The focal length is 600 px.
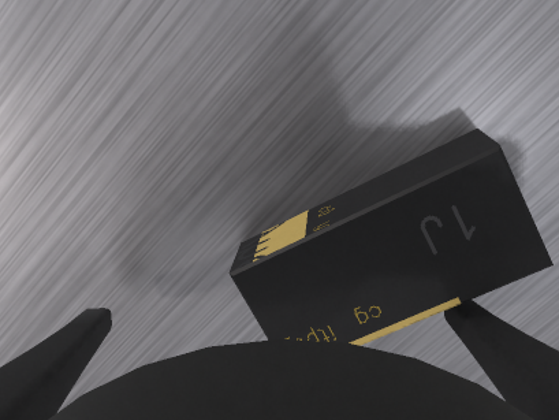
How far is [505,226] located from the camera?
0.441 feet

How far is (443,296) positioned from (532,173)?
0.133 ft

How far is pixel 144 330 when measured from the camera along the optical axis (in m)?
0.17

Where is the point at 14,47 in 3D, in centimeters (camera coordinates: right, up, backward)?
(-6.8, 4.2, -15.4)

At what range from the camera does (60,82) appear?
155mm

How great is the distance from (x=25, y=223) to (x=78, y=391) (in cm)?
5.5

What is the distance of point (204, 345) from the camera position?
17.5cm

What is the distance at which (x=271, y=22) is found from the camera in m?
0.15

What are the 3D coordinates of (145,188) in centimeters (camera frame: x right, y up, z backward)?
(-3.6, 0.6, -16.2)

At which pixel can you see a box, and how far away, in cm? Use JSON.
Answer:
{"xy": [394, 248], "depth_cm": 13.8}

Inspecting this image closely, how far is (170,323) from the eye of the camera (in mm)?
174

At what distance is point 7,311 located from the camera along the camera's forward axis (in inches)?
6.97

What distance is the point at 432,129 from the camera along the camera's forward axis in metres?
0.15
